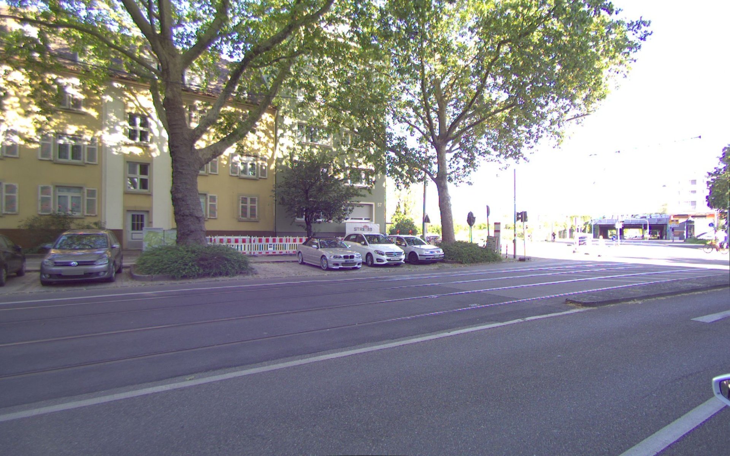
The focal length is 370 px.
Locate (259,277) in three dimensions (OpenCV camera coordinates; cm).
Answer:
(-349, 147, 1208)

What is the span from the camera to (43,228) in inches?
745

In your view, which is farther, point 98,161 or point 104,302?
point 98,161

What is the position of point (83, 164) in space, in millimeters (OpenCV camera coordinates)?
(-16586, -3708, 21845)

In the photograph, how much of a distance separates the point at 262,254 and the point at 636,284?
1721cm

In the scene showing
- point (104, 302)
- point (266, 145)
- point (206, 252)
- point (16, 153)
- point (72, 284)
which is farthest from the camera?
point (266, 145)

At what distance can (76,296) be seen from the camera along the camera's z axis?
8.08 meters

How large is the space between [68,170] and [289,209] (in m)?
13.2

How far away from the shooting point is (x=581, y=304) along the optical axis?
24.5ft

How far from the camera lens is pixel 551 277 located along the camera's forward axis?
11.8m

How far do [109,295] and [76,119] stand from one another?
755 inches

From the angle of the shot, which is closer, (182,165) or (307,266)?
(182,165)

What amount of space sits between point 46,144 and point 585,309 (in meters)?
26.7

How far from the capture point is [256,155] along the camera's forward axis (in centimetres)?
2734

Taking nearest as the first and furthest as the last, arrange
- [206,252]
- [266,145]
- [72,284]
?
[72,284]
[206,252]
[266,145]

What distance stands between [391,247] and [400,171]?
20.7 ft

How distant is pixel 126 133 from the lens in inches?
906

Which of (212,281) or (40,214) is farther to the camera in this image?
(40,214)

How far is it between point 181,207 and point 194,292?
20.8 ft

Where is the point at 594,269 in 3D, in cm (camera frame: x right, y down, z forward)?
(880, 145, 1453)

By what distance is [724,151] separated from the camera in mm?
45028

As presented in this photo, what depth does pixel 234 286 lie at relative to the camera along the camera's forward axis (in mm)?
9598

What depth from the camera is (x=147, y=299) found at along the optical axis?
7.81 m
